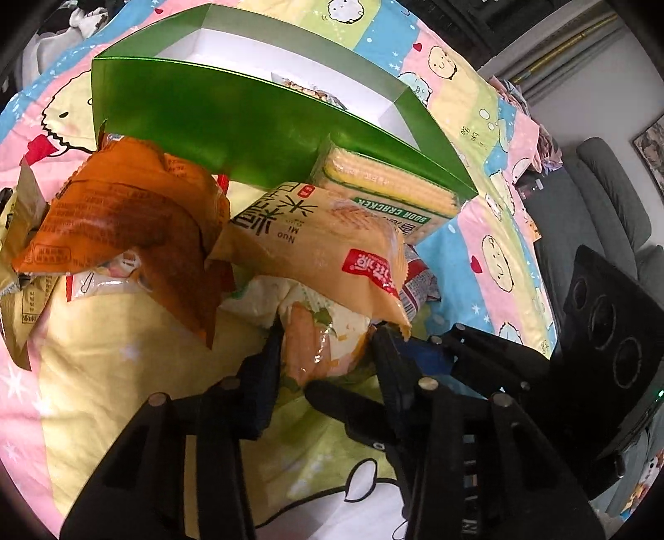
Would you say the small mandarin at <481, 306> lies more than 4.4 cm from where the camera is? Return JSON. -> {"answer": null}
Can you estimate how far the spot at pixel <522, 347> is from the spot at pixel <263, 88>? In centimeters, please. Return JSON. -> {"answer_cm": 20.8}
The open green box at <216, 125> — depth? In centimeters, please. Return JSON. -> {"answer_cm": 10.4}
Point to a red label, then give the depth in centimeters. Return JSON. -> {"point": [369, 268], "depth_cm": 9.3}
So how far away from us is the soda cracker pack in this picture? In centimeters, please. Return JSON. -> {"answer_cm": 14.0}
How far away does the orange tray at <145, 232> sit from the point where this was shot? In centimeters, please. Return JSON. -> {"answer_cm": null}
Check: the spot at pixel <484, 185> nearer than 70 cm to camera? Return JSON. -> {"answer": true}
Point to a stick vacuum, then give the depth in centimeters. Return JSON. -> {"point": null, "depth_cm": null}
